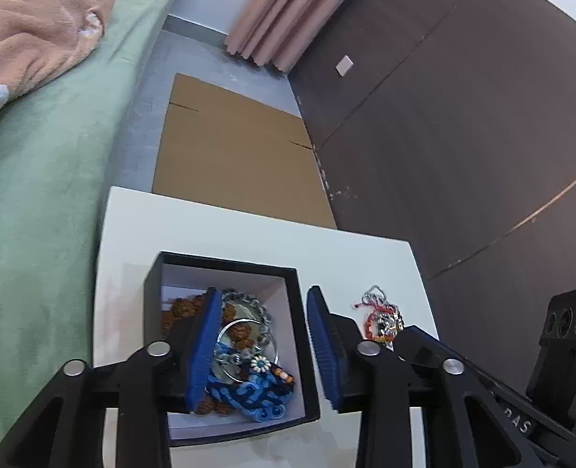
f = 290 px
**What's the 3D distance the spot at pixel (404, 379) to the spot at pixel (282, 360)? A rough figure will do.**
0.15 m.

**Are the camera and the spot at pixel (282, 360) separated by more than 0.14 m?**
Yes.

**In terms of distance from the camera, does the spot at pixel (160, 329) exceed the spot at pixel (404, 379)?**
Yes.

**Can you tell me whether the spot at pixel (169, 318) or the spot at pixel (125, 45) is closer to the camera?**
The spot at pixel (169, 318).

